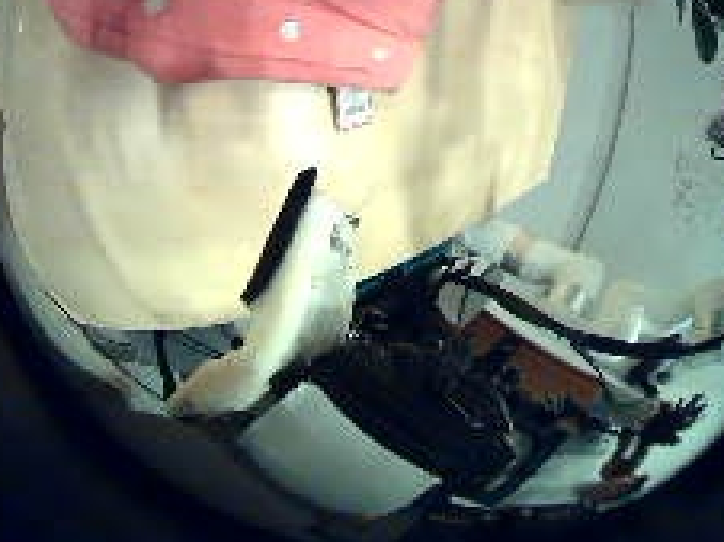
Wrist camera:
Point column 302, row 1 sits 75 millimeters from the camera.
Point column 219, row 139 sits 176 millimeters from the camera.
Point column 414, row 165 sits 294 millimeters from the camera.
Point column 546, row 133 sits 459 millimeters from the camera.
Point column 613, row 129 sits 573 millimeters from the camera.
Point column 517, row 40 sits 217 millimeters from the camera.
